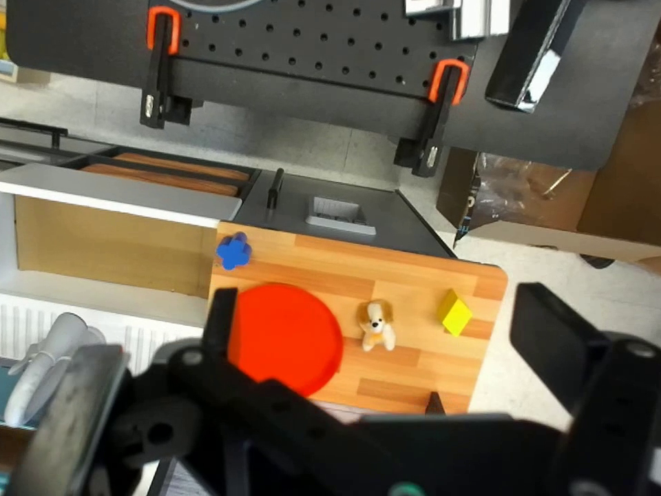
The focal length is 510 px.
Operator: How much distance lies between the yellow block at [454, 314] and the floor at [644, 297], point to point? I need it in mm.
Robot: 935 millimeters
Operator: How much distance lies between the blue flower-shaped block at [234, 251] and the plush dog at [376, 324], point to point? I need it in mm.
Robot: 211 millimeters
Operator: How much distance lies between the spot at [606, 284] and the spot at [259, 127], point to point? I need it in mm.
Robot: 953 millimeters
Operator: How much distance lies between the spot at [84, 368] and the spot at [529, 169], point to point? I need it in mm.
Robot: 1231 millimeters
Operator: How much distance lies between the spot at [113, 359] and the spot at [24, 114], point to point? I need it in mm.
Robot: 1384 millimeters
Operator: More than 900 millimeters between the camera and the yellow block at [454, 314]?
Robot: no
